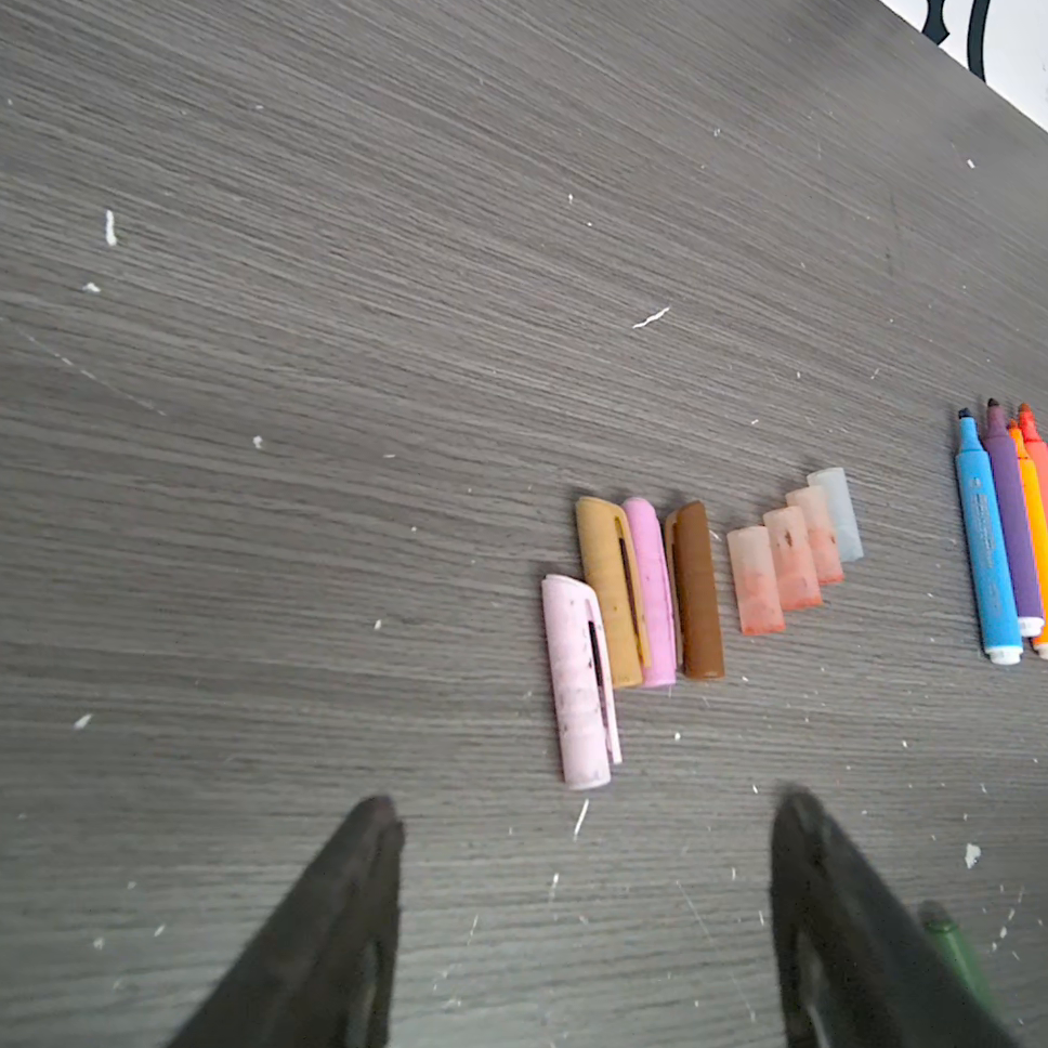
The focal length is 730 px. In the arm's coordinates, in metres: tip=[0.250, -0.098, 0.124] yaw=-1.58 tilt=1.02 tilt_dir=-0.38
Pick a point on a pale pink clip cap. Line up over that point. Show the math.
Pale pink clip cap: at (658, 602)
Where the gripper would land: (340, 828)
Gap right in the image ≈ 0.092 m
Gap up in the image ≈ 0.061 m
Image right, in the arm's axes = (cos(yaw), sin(yaw)) = (cos(-1.58), sin(-1.58)) = (-0.009, -1.000)
Image up, in the arm's axes = (-sin(yaw), cos(yaw)) = (1.000, -0.009)
Move = gap right × image right + gap up × image up = 0.092 × (-0.009, -1.000) + 0.061 × (1.000, -0.009) = (0.060, -0.093) m
New position = tip + move = (0.250, -0.098) + (0.060, -0.093) = (0.310, -0.191) m
Distance to move = √(0.060² + (-0.093)²) = 0.111 m
Lined up before moving (within 0.02 m)? 0.111 ≥ 0.02, so no
